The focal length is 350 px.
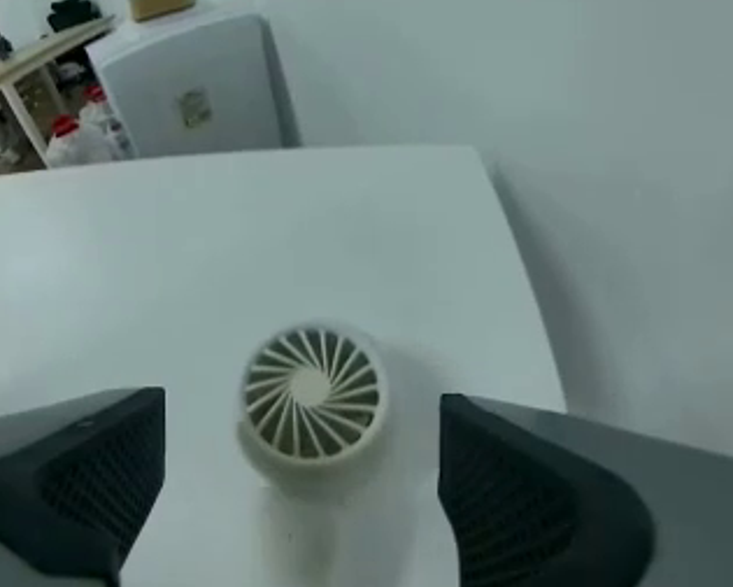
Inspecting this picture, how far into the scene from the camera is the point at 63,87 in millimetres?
2746

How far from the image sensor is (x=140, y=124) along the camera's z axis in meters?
0.456

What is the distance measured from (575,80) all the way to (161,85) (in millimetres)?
563

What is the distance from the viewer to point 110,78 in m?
0.376

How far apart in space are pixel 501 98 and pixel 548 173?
0.086m

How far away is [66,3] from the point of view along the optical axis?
7.145ft

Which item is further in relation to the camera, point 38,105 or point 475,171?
point 38,105

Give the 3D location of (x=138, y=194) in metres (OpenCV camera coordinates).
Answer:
(-0.242, -0.099, 0.316)

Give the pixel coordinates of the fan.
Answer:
(312,397)

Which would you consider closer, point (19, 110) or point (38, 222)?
point (38, 222)

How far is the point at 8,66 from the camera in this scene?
105.9 centimetres

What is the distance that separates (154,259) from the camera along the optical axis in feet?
0.885

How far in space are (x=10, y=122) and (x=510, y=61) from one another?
3778 millimetres

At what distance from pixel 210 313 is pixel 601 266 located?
0.368 meters

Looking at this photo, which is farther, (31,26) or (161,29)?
(31,26)

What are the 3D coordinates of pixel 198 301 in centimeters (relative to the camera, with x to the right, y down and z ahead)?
(-12.6, 0.9, 25.0)

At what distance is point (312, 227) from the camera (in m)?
0.289

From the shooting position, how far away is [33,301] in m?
0.241
